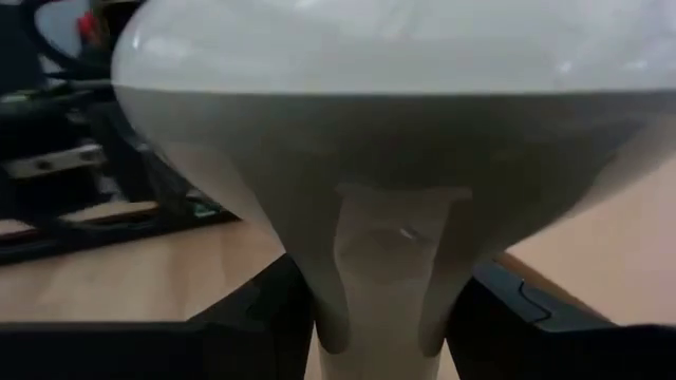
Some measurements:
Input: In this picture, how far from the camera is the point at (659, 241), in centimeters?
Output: 48.4 centimeters
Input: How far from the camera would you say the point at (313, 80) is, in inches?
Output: 1.9 inches
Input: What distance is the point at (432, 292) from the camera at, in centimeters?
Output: 7.0 centimeters
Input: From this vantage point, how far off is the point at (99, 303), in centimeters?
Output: 40.9 centimeters
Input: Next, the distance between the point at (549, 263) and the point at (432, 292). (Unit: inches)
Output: 18.1 inches
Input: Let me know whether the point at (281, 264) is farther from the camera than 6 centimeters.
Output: yes
